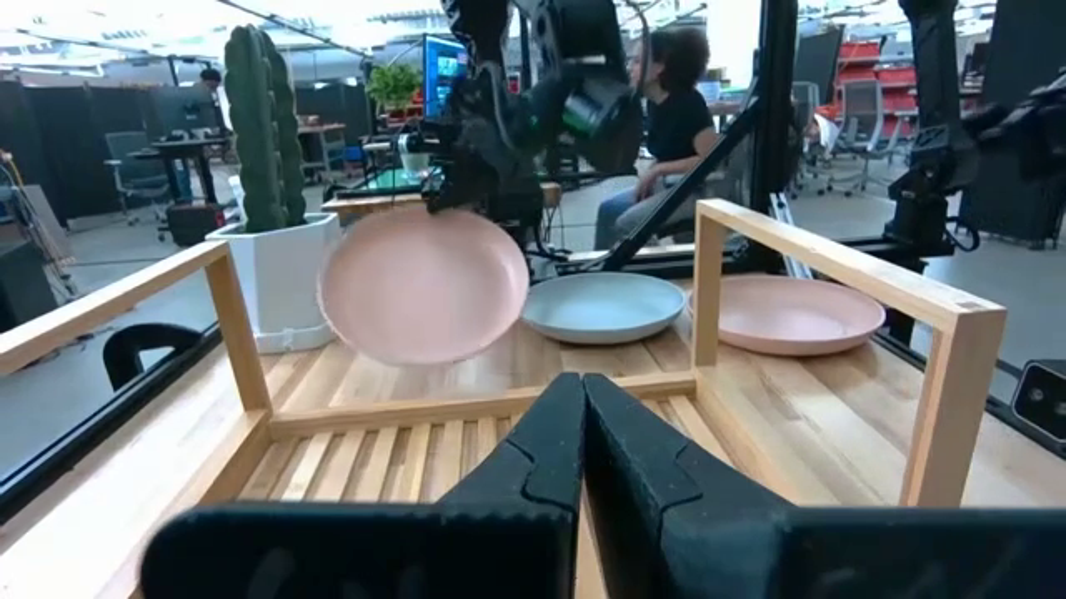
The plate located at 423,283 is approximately 20.0 centimeters in width.
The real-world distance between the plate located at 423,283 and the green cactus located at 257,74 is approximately 28.0 centimeters.
